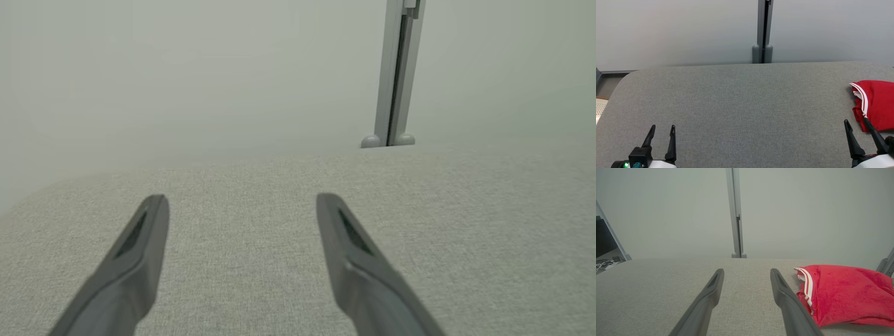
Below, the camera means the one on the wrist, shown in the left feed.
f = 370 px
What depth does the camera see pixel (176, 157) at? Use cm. ~78.1 cm.
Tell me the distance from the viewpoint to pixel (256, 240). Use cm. ~30.7 cm.
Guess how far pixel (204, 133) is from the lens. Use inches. ~30.5 in.
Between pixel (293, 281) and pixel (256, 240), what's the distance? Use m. ~0.056 m.
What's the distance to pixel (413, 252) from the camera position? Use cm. ~29.3 cm.
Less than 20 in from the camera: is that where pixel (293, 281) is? Yep.
